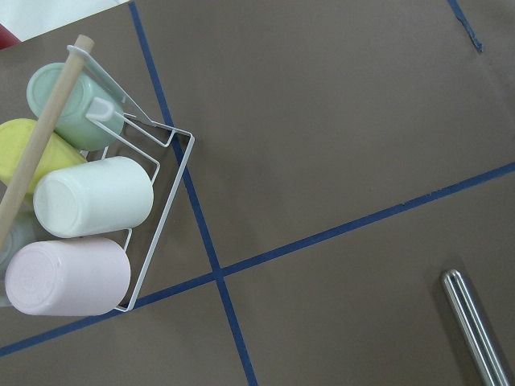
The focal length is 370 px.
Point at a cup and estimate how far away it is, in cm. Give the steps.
Location: (79, 277)
Edges: (65, 241), (70, 315)
Size in the image = sqrt((70 - 65)^2 + (315 - 241)^2) = 74 px
Real size ≈ 6.4 cm
Distance = focal length * real size / size in the image = 370 * 6.4 / 74 = 32.0 cm
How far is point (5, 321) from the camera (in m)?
0.454
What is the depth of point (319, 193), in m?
0.452
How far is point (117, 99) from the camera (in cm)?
39.7
